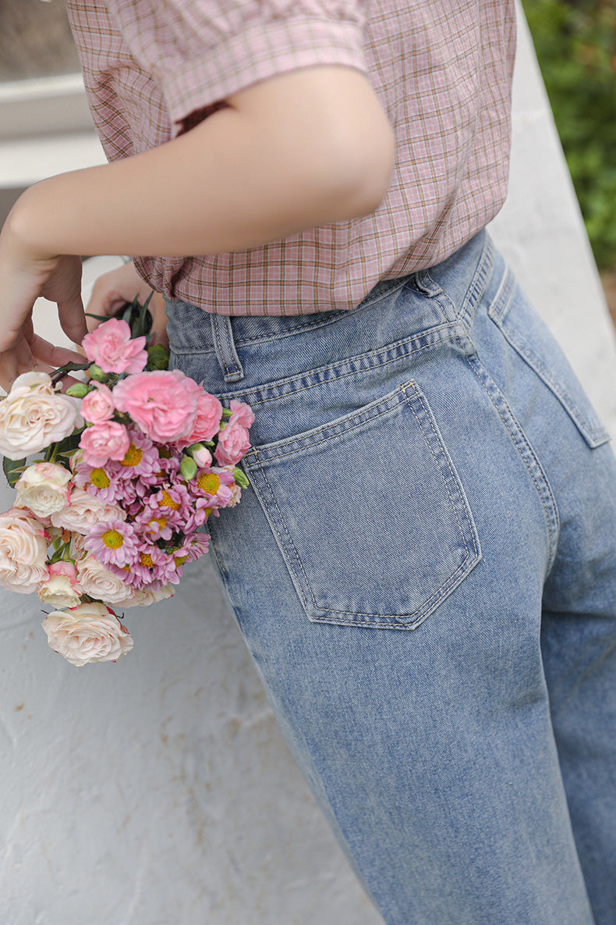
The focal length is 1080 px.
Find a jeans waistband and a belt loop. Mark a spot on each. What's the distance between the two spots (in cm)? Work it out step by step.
Jeans waistband: pixel (285, 326), depth ≈ 72.1 cm
Belt loop: pixel (225, 348), depth ≈ 72.6 cm
Difference in the image plane ≈ 4.3 cm
Depth difference = 72.6 − 72.1 = 0.5 cm
Straight-line distance = √(difference in the image plane² + depth difference²) = √(4.3² + 0.5²) = 4.3 cm
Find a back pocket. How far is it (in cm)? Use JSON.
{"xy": [369, 514], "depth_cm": 73.4}
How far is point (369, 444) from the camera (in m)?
0.73
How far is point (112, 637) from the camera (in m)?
0.77
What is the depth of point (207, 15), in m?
0.57
